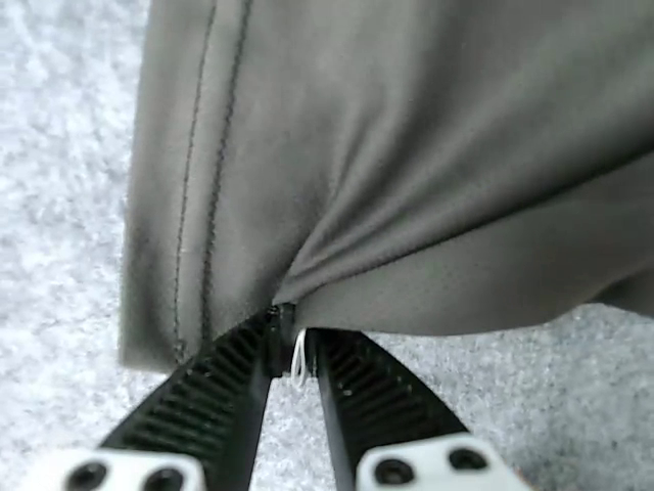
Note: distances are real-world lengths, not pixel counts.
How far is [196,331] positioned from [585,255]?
0.312 feet

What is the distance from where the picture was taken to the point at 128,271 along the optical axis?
11.5 centimetres

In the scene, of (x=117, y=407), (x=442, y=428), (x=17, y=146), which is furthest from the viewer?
(x=117, y=407)

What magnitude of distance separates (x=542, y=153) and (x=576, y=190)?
0.013 m

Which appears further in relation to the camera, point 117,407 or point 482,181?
point 117,407

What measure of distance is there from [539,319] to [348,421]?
57mm

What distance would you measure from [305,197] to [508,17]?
5.5 cm

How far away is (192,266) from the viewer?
0.373 feet

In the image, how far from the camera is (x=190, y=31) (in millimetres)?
95

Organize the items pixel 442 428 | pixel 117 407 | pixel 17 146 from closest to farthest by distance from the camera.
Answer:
pixel 442 428
pixel 17 146
pixel 117 407

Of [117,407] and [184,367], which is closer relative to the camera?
[184,367]

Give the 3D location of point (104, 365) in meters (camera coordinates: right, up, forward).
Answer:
(-0.058, -0.035, 0.130)

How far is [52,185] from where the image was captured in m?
0.111

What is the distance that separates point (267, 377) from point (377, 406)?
0.030 metres

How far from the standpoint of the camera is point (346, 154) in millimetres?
103

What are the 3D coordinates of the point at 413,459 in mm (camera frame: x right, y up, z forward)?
(15, -34, 73)

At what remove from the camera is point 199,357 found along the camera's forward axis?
3.99 inches

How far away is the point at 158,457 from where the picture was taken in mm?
73

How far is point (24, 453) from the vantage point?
0.477ft

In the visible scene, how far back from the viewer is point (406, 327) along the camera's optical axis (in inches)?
4.42

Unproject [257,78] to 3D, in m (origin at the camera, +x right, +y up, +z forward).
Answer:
(-0.012, 0.034, 0.098)

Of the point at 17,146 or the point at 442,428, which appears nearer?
the point at 442,428
